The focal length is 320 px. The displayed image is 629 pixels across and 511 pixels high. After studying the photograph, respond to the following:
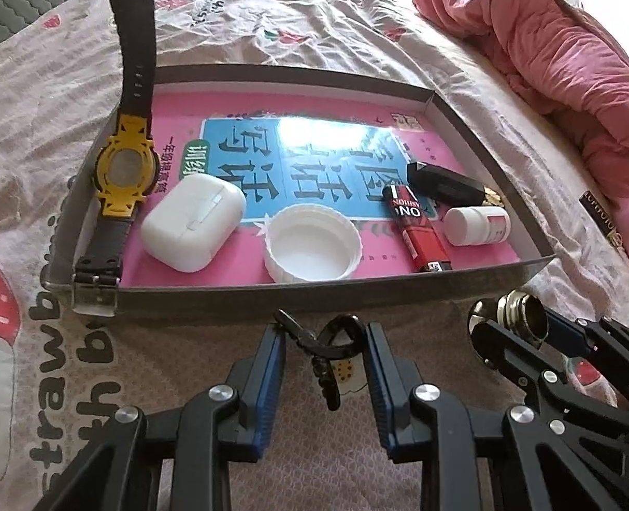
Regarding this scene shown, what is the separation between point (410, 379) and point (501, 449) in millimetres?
36

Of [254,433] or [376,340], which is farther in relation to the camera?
[376,340]

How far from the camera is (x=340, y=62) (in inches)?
14.70

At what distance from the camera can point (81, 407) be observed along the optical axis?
0.357ft

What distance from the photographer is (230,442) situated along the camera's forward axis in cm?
6.7

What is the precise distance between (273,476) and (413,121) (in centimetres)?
32.9

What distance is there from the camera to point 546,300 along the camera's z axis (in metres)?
0.195

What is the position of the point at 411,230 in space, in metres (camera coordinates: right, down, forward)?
(0.061, -0.016, 0.193)

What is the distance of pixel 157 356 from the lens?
13.9 cm

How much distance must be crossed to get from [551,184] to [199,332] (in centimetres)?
43.1

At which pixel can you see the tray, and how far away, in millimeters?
[329, 298], 149 millimeters

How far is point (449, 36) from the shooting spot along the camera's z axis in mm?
716

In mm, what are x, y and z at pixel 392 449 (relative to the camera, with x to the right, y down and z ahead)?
(19, 48, 66)

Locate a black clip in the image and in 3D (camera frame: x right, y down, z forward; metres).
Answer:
[326,355], at (0.004, 0.036, 0.109)

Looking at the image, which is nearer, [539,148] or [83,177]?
[83,177]

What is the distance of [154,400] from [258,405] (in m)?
0.083

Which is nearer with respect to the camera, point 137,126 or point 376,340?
point 376,340

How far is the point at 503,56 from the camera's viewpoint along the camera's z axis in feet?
2.009

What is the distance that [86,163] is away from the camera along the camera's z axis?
149 millimetres
